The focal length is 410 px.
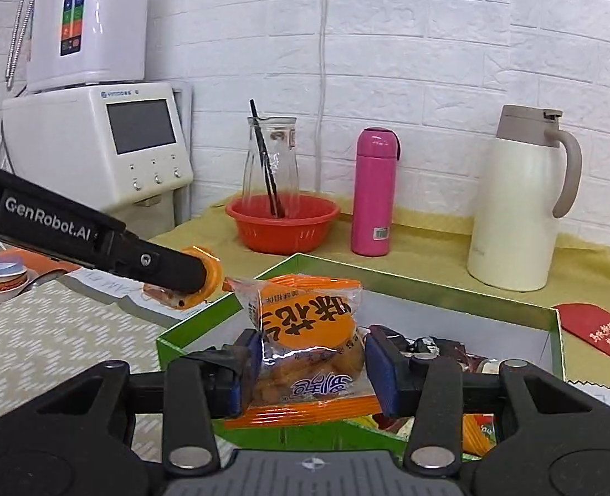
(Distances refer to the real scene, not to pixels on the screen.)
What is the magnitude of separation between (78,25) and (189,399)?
2.645ft

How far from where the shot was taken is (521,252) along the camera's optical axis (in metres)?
0.516

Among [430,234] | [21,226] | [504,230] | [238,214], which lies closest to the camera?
[21,226]

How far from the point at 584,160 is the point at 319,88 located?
46.8 cm

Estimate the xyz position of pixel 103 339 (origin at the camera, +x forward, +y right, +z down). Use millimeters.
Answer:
(385, -208, 96)

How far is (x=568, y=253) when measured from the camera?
1.864ft

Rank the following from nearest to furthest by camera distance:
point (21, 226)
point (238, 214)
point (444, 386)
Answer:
point (444, 386) < point (21, 226) < point (238, 214)

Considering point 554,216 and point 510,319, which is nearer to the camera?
point 510,319

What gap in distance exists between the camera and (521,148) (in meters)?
0.487

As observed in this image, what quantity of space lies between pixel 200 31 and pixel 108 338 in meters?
0.647

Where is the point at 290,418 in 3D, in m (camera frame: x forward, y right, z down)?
(0.131, -0.005, 0.058)

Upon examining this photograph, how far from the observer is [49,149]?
2.286 ft

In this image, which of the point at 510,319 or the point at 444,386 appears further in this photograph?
the point at 510,319

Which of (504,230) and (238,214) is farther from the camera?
(238,214)

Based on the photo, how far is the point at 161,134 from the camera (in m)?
0.754

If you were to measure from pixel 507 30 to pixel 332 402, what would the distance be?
2.091 ft

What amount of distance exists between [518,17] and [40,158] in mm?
927

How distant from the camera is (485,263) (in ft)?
1.819

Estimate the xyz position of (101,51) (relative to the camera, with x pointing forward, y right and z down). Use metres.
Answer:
(0.630, -0.376, -0.356)

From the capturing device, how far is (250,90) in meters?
0.746

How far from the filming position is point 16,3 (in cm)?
74.3

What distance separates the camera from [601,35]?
1.511 ft

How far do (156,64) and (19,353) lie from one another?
70.5cm
